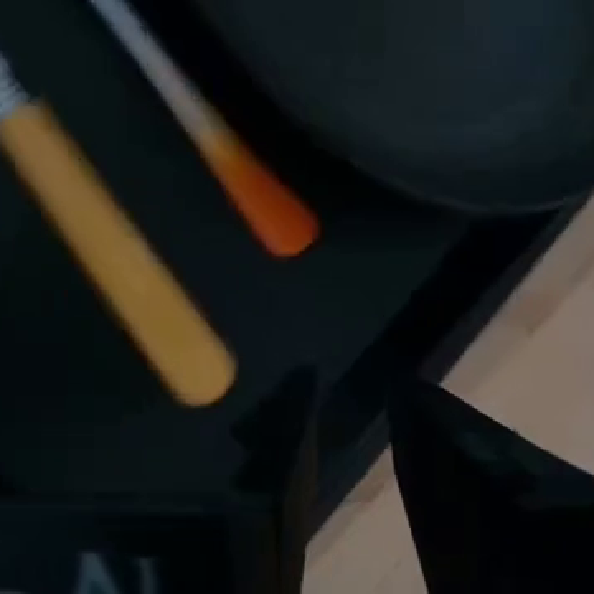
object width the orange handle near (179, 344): 2.0 cm
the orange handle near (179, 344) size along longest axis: 10.0 cm
